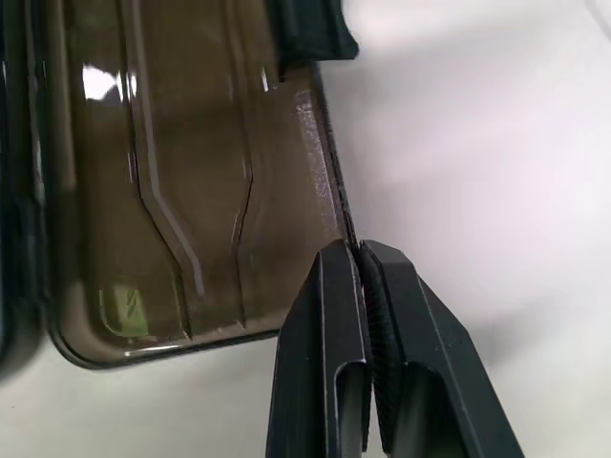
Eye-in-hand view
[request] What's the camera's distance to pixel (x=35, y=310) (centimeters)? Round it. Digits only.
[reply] 10
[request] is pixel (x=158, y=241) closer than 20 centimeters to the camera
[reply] yep
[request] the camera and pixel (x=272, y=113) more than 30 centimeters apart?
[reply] nope
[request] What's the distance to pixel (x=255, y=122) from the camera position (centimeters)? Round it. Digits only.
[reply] 12
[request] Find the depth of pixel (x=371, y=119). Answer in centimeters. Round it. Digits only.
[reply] 13
